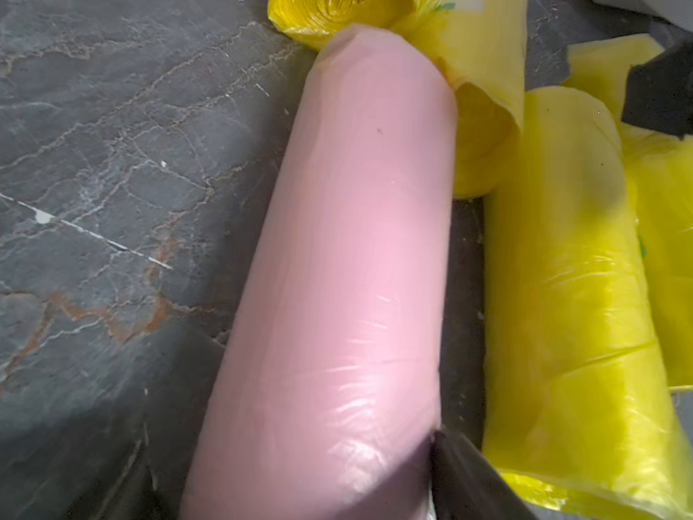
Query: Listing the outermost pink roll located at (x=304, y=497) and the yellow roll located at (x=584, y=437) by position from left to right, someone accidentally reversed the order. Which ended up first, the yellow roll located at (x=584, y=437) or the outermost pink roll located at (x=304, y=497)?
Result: The yellow roll.
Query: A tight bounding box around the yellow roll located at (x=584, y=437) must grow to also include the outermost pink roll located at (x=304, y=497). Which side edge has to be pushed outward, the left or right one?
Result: Left.
